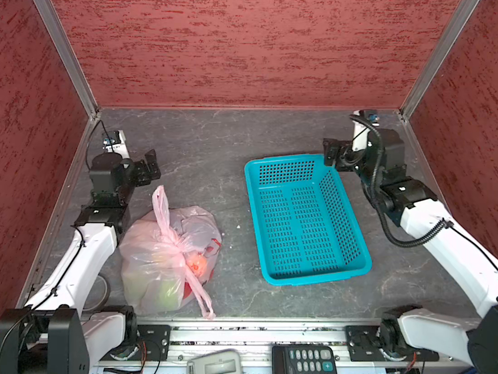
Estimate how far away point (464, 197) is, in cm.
96.2
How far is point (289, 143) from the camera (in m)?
1.148
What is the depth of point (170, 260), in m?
0.792
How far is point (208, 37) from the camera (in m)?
1.037
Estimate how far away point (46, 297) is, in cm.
43.8
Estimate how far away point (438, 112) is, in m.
1.096
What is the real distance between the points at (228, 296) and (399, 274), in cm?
45.2
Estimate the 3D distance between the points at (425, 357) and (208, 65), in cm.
97.8
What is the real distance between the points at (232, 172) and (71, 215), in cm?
49.8
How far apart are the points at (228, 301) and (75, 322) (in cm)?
47.8
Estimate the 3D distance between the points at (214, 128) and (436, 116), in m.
0.755
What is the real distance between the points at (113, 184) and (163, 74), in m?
0.602
